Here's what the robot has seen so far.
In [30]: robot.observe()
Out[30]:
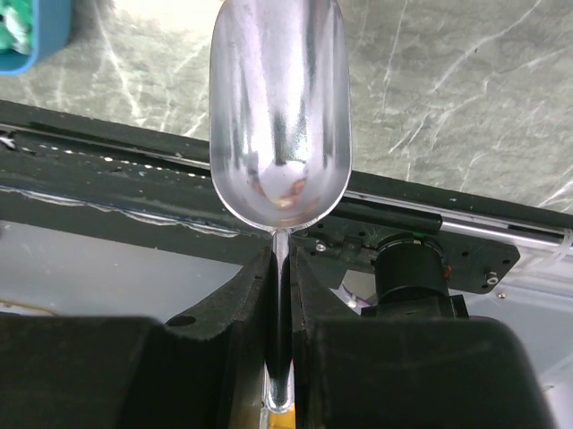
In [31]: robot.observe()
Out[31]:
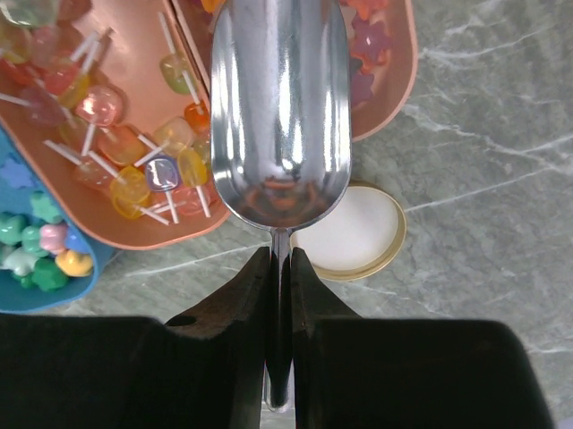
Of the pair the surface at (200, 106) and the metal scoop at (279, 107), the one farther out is the surface at (200, 106).
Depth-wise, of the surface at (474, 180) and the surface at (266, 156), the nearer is the surface at (266, 156).
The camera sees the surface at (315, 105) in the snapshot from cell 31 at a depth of 13.1 centimetres.
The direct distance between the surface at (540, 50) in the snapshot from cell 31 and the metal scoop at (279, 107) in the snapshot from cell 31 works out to 18.5 centimetres.
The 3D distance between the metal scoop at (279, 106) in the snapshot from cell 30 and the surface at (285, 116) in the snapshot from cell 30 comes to 0.4 centimetres.
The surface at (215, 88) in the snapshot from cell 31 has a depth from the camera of 13.4 centimetres.
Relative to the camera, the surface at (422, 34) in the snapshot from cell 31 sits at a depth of 20.2 centimetres.
